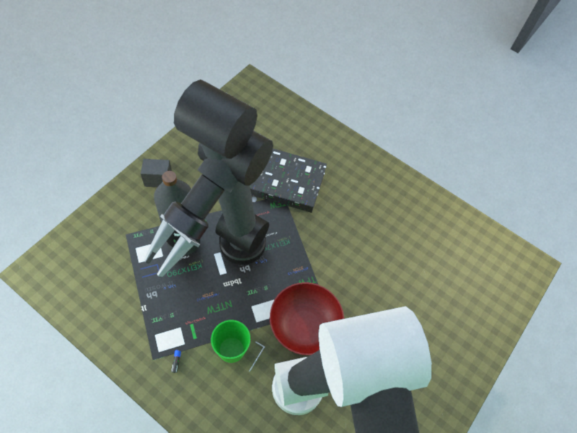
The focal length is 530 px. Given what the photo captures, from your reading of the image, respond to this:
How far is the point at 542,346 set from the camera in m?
2.243

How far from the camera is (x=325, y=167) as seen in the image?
4.998 feet

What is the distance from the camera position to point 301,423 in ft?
3.962

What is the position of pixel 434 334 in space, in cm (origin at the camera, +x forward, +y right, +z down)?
(133.6, 37.1, 30.0)

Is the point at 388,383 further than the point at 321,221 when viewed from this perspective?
No

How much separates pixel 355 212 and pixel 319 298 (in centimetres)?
29.6

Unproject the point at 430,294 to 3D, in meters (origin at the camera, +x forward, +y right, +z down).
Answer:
(1.388, 0.376, 0.207)

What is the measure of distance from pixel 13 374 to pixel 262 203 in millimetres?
1303

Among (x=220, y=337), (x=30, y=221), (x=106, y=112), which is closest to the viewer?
(x=220, y=337)

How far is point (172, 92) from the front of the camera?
2783 mm

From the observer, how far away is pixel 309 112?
1.665 metres

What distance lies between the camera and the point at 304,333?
4.285 ft

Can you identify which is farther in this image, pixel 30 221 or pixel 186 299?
pixel 30 221

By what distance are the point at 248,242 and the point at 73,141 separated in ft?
5.477

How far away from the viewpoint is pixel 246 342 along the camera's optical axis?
124.0 centimetres

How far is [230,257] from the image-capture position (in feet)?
4.482

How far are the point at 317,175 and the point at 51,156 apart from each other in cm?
161.0

